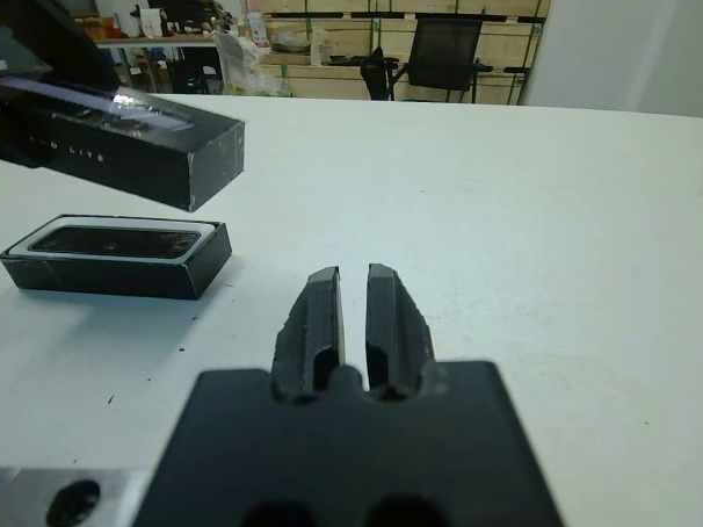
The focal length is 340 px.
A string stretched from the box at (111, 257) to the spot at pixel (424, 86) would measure 239.6 centimetres.
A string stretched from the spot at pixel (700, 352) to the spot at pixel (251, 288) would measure 22.2 centimetres.
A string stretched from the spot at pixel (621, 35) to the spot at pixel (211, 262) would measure 242.6 centimetres.
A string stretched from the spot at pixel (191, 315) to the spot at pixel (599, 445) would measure 18.0 centimetres.
